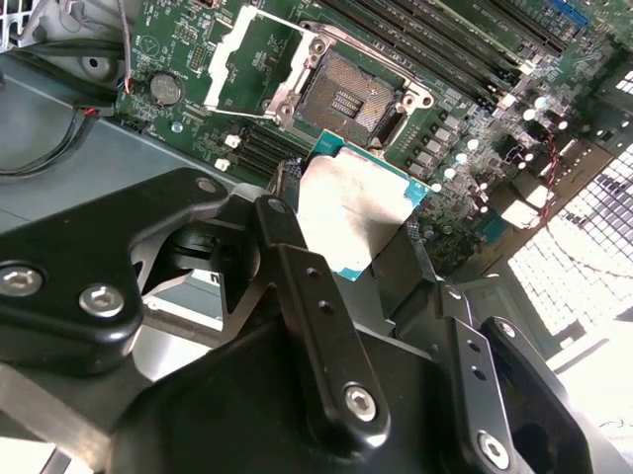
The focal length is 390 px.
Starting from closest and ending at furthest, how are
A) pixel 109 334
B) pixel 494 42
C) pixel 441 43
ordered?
pixel 109 334 → pixel 494 42 → pixel 441 43

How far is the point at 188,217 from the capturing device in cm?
9.3

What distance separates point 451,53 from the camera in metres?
0.25

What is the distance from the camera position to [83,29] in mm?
264

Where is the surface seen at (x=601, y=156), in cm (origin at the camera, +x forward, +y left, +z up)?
(26.1, -19.3, 5.3)

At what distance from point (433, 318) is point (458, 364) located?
0.087ft

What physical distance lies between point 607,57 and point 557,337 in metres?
0.18

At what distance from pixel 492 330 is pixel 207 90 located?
0.782ft

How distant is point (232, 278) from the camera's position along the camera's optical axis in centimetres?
10.9

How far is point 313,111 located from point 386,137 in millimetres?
56

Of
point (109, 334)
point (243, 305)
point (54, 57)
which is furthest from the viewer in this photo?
point (54, 57)

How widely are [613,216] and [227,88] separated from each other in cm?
26.1

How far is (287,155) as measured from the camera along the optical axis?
11.55 inches

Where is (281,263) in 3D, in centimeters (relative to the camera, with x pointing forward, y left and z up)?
(8.7, 0.8, -0.6)

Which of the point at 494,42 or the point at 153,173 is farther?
the point at 153,173

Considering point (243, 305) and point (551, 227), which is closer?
point (243, 305)

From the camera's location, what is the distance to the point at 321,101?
0.27m

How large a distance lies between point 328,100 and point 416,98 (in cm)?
6.0

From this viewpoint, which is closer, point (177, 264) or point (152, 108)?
point (177, 264)

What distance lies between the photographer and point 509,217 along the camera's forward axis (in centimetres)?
28.8

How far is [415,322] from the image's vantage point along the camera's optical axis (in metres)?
0.12

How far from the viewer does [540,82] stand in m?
0.26

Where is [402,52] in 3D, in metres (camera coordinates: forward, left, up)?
(0.250, -0.056, 0.117)
